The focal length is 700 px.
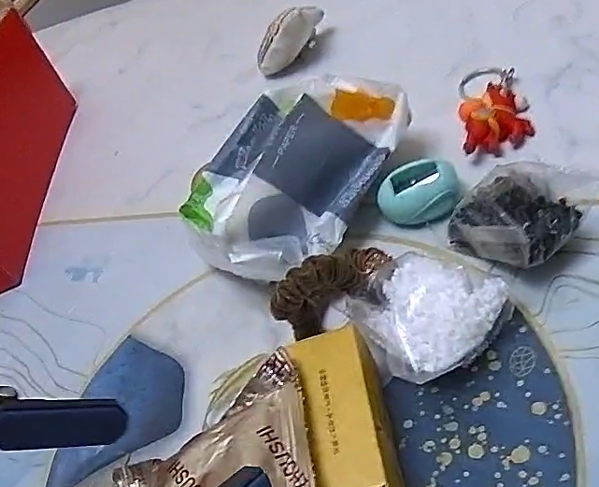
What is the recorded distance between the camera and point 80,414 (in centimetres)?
25.7

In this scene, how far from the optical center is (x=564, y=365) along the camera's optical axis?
0.256 metres

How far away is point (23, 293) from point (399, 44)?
0.970ft

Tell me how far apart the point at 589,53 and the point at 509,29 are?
0.201ft

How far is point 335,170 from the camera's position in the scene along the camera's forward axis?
33.9 centimetres

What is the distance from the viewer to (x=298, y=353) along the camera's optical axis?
0.267 m

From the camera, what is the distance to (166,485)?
24.3cm

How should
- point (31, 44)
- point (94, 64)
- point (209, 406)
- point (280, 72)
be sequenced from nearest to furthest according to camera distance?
point (209, 406) → point (280, 72) → point (31, 44) → point (94, 64)

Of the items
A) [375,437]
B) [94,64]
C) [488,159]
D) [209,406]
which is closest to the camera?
[375,437]

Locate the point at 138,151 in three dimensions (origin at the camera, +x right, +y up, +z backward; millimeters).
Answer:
(-116, 66, -490)

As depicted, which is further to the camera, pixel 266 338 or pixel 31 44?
pixel 31 44

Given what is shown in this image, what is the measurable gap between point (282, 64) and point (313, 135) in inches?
6.00

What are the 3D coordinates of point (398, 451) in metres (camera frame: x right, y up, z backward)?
(0.037, -0.080, -0.260)

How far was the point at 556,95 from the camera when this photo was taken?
362 millimetres

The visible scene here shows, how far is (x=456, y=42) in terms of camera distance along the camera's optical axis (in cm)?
43.2

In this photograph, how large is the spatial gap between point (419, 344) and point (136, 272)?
196mm

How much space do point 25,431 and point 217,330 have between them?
12.2cm

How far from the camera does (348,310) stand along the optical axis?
0.944 feet

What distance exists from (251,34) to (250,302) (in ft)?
0.920

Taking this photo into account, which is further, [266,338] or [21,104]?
[21,104]

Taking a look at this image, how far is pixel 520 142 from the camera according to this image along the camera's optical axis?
0.348 meters

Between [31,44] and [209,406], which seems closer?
[209,406]

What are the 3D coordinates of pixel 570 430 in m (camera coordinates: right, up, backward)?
(0.099, -0.069, -0.237)
